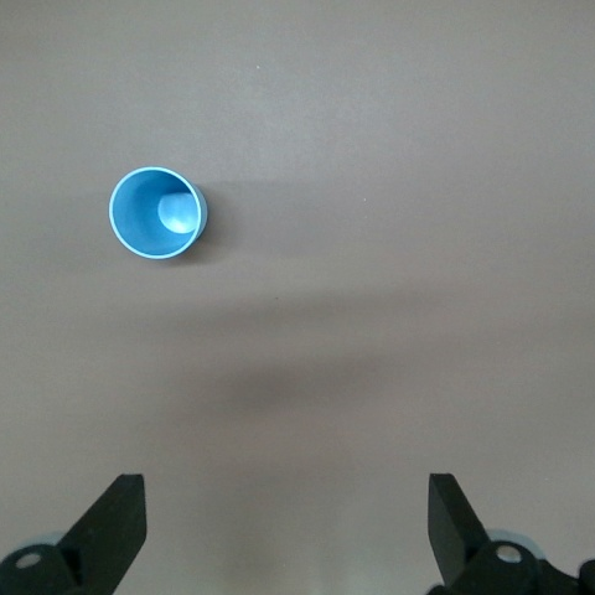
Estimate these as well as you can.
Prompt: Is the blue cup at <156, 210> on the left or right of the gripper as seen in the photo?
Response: Left.

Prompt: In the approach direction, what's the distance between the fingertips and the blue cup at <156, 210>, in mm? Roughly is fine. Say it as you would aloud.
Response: Three hundred fifty-eight millimetres.

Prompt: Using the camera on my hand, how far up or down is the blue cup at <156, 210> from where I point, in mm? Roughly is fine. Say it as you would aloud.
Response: Up one hundred thirty millimetres.

